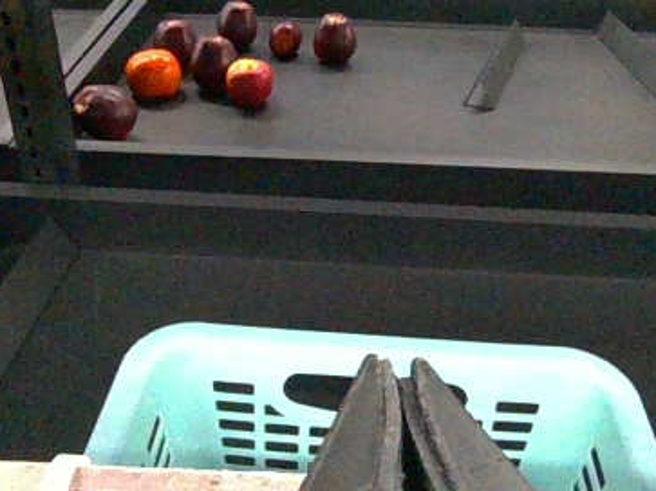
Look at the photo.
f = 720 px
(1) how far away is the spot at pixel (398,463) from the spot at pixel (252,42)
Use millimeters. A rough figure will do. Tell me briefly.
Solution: 1401 mm or so.
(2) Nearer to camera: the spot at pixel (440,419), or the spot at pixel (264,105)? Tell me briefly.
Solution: Closer: the spot at pixel (440,419)
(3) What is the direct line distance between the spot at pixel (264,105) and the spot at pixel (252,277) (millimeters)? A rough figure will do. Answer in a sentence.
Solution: The distance is about 479 mm.
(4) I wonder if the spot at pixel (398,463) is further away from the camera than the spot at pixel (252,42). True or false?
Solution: false
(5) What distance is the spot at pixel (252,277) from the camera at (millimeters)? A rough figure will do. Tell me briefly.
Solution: Around 784 mm.
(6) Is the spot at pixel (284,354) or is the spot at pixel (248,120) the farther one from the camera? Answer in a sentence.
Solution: That would be the spot at pixel (248,120).
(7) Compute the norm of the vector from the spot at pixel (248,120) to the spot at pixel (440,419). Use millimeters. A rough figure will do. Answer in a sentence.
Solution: It's about 1082 mm.
